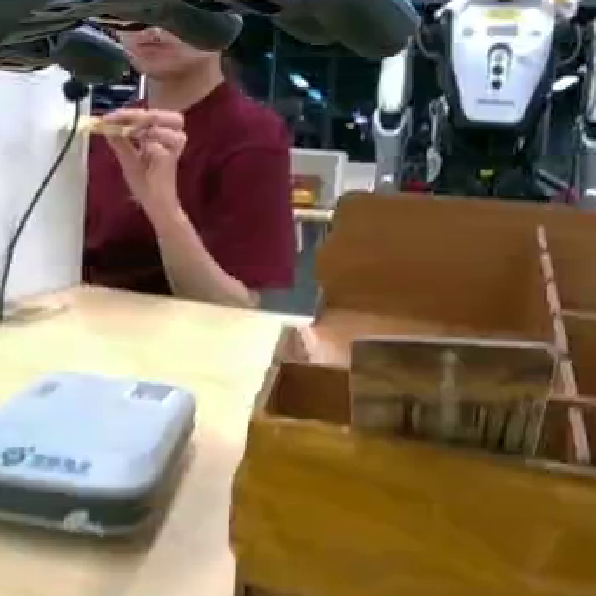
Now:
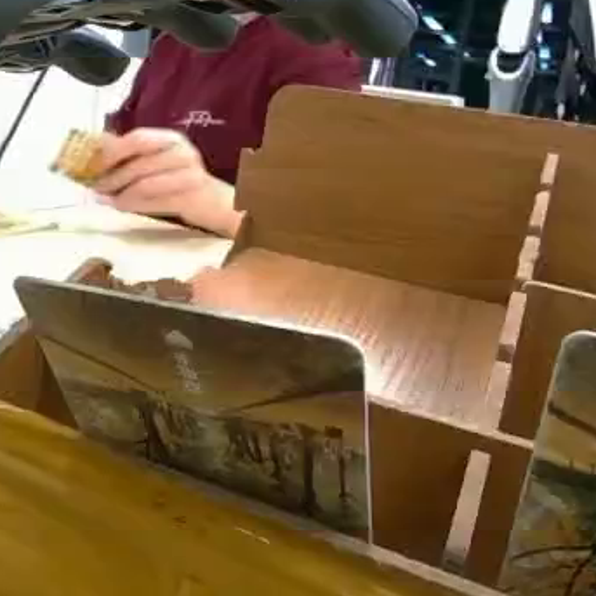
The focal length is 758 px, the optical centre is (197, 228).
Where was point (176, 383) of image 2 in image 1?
[436, 386]
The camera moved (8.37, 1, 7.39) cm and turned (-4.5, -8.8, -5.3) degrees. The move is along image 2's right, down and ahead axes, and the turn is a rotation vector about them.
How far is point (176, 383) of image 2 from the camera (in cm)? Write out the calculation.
In image 1: (436, 386)
Lens distortion: small
Without the rotation = (436, 386) rotated by (4.5, 8.8, 5.3) degrees = (553, 360)
Shift in x = 553 − 176 = 377 px
Pixels from centre = 553 − 197 = 356 px
Depth = (focal length × move right − pixels from centre × move ahead) / shift = (758 × 8.37 − 356 × 7.39) / 377 = (6344.46 − 2630.84) / 377 = 3713.62 / 377 = 9.9 cm
